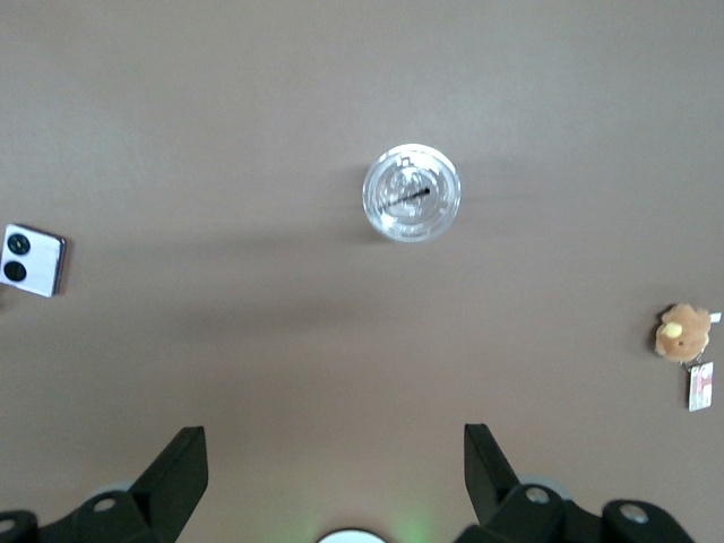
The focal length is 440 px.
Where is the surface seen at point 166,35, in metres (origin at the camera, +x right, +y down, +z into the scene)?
(-0.248, -0.298, 0.543)

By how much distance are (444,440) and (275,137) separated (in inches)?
19.43

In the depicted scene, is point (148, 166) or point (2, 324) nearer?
point (148, 166)

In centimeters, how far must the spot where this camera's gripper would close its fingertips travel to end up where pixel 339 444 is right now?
53.4

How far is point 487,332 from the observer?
0.613m

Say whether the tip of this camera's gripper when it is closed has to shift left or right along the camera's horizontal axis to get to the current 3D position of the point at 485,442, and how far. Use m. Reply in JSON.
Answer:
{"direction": "right", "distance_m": 0.047}

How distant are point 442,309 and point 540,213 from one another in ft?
0.595

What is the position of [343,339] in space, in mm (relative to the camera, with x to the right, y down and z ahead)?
(-30, 94, 623)

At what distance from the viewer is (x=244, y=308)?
617mm

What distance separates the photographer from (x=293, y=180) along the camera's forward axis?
1.894 feet

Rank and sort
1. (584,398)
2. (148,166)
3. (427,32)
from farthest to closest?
1. (584,398)
2. (148,166)
3. (427,32)

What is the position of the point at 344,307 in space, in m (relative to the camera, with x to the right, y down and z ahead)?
(-0.028, 0.047, 0.612)

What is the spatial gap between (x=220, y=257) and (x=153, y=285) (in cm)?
10.7

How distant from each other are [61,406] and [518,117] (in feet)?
2.545

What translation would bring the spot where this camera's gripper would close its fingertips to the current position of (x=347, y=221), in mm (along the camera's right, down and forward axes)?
(-12, -130, 423)

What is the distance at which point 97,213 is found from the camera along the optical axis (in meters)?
0.593

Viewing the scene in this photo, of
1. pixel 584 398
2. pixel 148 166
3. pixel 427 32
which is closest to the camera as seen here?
pixel 427 32

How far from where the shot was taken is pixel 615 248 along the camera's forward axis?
22.91 inches

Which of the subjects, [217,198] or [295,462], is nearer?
[217,198]

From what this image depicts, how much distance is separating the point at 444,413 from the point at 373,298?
0.668 feet

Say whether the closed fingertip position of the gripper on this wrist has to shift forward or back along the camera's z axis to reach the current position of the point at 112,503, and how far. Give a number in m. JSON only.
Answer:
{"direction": "back", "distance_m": 0.060}

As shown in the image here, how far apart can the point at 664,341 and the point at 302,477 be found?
55.7 centimetres

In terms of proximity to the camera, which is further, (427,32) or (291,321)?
(291,321)

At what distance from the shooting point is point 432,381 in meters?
0.632

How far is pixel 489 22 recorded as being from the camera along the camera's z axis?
0.528m

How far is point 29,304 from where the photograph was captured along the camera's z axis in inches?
24.59

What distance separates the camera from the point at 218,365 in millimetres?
637
